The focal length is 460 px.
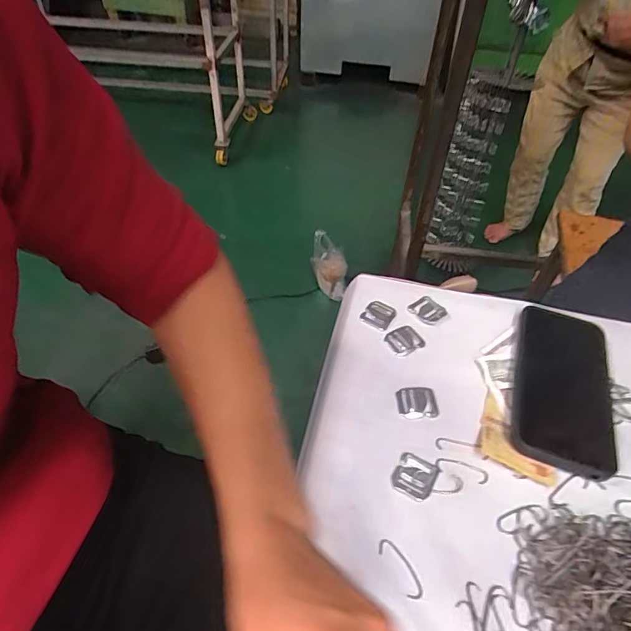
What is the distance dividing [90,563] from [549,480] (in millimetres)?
389

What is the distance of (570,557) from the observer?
306 millimetres

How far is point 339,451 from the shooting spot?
1.212ft

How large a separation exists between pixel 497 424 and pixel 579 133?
190.2 cm

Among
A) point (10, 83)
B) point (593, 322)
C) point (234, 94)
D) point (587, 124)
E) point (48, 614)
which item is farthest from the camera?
point (234, 94)

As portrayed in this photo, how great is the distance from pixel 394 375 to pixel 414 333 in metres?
0.053

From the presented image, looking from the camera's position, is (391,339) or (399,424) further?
(391,339)

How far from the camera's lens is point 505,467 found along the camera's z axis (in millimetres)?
364

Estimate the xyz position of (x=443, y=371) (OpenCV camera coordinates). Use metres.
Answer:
(0.120, 0.052, 0.425)

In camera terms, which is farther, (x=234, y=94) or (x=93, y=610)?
(x=234, y=94)

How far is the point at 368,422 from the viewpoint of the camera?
0.387 metres

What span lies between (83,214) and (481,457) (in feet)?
1.091

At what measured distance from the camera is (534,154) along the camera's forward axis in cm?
178.6

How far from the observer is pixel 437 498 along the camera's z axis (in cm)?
34.7

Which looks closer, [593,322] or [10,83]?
[10,83]

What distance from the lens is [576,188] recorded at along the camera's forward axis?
177.3 centimetres

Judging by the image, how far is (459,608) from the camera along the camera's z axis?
0.297 meters

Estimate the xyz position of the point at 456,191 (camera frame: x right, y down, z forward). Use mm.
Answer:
(489, -432, 1585)

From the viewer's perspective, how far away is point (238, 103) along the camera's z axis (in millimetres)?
2527

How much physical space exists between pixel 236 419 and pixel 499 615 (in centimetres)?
21.4

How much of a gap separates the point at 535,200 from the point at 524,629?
6.608 ft

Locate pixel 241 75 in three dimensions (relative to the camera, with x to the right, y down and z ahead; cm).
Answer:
(-38.9, -126.6, 240.1)

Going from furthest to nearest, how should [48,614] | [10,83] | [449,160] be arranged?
[449,160] → [48,614] → [10,83]
